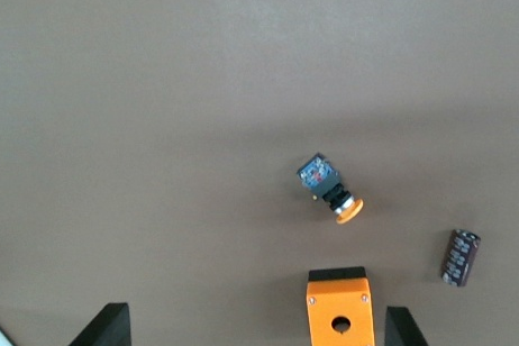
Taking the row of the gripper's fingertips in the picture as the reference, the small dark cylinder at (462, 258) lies above it.
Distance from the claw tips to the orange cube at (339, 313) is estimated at 34.9 cm.
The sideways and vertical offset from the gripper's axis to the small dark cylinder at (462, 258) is 21.1 cm to the right and 9.4 cm down.
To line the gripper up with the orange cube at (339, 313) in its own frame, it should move 6.9 cm to the right and 15.1 cm down.
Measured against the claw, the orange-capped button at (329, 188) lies right.
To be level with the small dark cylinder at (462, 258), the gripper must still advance 32.4 cm.
